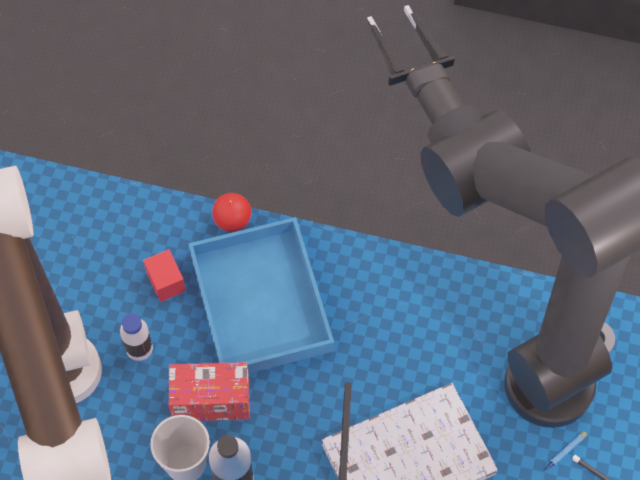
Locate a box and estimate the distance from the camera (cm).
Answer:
[209, 391], 202.9 cm

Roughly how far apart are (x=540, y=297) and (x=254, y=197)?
1131 mm

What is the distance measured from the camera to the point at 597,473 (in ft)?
6.72

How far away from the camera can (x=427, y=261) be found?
221.3 cm

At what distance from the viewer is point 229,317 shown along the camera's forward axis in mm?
2164

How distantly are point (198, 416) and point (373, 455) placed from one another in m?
0.28

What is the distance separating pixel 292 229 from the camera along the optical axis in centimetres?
222.7

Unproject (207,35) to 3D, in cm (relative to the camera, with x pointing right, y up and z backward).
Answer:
(-28.2, 51.3, -337.7)

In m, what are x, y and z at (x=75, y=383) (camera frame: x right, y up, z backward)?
(-0.378, -0.222, -2.079)

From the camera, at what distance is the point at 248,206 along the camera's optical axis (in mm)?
2206

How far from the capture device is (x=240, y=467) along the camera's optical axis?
75.59 inches

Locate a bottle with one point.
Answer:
(136, 337)

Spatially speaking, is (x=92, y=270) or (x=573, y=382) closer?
(x=573, y=382)

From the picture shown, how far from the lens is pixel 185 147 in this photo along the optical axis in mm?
3234

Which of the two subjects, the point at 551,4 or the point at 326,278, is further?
the point at 551,4

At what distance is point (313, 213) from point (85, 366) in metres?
1.15

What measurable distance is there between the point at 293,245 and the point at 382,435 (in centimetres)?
36.2

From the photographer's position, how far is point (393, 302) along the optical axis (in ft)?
7.15

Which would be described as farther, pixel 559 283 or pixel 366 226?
pixel 366 226
